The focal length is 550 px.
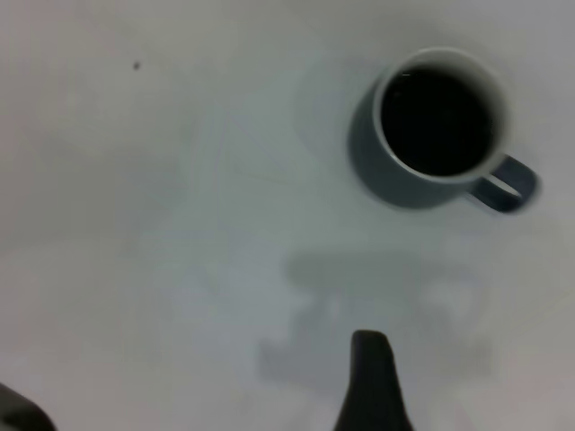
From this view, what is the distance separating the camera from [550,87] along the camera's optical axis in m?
0.424

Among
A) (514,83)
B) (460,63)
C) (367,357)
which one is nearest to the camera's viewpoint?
(367,357)

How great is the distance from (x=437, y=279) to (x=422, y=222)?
43mm

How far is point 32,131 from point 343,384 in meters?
0.290

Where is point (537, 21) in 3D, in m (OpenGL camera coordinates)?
(0.200, 0.156, -0.433)

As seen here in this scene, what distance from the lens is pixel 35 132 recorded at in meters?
0.403

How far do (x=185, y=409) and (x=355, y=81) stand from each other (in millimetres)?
270

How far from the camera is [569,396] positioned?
39.1cm

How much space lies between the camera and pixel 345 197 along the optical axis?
1.329 feet

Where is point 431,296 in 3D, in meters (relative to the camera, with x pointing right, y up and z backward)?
(0.108, -0.056, -0.397)

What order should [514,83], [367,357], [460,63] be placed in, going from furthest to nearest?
[514,83], [460,63], [367,357]

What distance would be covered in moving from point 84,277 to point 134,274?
0.035 meters

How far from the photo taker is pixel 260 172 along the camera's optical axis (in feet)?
1.331

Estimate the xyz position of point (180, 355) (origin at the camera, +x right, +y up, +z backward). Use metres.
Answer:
(-0.072, -0.095, -0.385)

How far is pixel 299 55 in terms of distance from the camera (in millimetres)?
420

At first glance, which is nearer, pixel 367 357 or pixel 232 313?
pixel 367 357

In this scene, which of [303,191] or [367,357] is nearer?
[367,357]

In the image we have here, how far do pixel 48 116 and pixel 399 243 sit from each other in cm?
27.4

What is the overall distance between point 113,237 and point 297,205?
0.135 m

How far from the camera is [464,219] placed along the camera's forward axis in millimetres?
406

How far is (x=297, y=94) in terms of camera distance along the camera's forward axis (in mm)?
416

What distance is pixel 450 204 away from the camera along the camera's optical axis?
0.407 metres

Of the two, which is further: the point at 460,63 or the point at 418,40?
the point at 418,40
